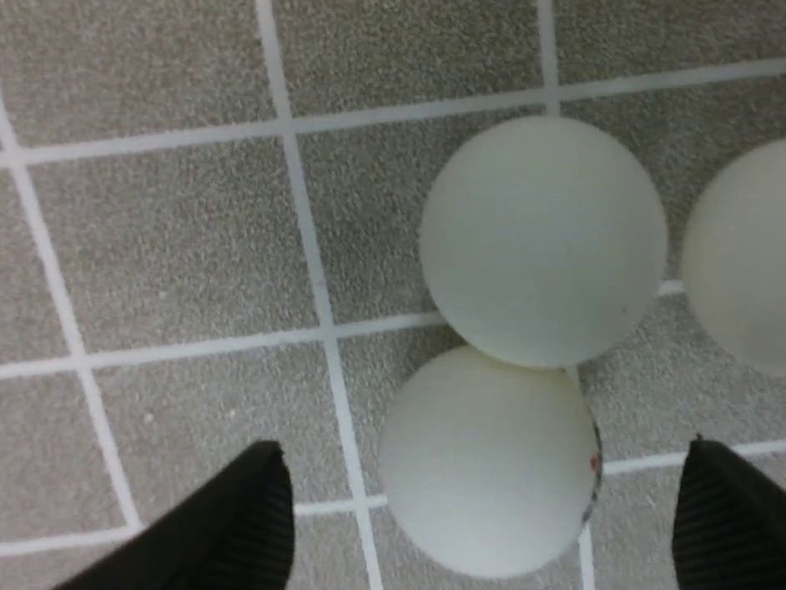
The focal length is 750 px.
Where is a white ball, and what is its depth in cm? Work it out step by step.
Position in the image: (543, 232)
Edges: (543, 117), (543, 365)
Apparent size = 365 − 117 = 248 px
Actual size ≈ 3.9 cm
Distance from the camera = focal length × actual size / apparent size = 750 × 3.9 / 248 = 11.8 cm
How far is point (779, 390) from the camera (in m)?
0.158
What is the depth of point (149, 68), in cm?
12.9
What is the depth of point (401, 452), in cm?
12.7
